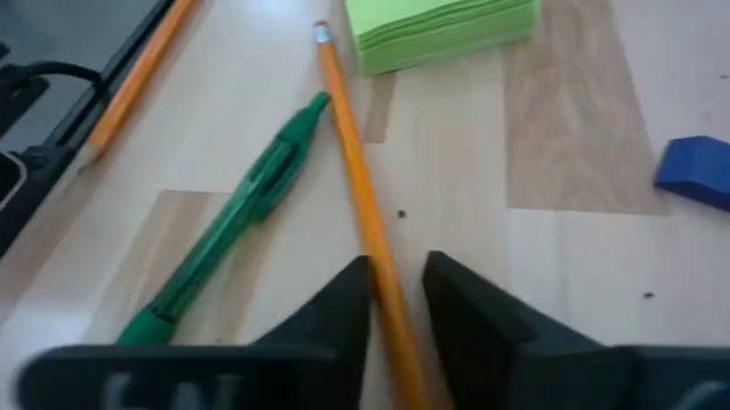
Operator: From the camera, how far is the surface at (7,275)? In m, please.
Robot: 0.081
